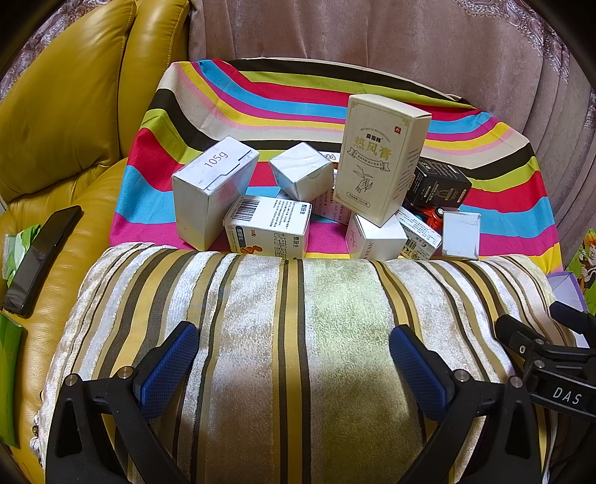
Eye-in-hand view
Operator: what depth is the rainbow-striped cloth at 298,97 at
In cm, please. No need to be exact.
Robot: 50 centimetres
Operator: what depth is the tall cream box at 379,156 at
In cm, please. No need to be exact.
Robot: 13 centimetres
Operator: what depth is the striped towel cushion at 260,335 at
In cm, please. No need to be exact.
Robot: 10 centimetres
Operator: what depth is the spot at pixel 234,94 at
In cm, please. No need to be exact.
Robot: 41 centimetres
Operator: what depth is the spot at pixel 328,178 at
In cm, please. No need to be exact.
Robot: 19 centimetres
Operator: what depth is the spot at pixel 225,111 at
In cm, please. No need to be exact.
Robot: 38 centimetres
